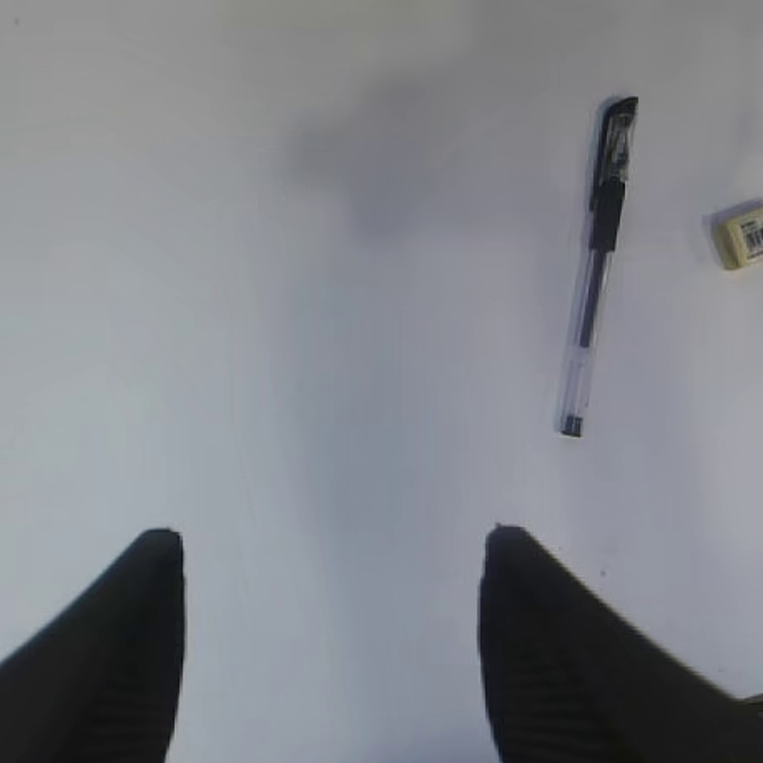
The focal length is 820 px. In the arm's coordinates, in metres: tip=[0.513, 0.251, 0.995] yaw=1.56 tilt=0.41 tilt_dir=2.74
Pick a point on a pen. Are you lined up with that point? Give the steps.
Pen: pixel (620, 117)
Spot straight below the gripper: (239, 450)
Error right in the image ≈ 0.165 m
Error up in the image ≈ 0.147 m
Image right, in the arm's axes = (cos(yaw), sin(yaw)) = (cos(1.56), sin(1.56)) = (0.011, 1.000)
Image up, in the arm's axes = (-sin(yaw), cos(yaw)) = (-1.000, 0.011)
Move = error right · image right + error up · image up = 0.165 · (0.011, 1.000) + 0.147 · (-1.000, 0.011) = (-0.145, 0.167) m
Target = tip + move = (0.513, 0.251) + (-0.145, 0.167) = (0.368, 0.418) m
Distance to move = √((-0.145)² + 0.167²) = 0.221 m
Lined up (within 0.02 m)? 0.221 ≥ 0.02, so no
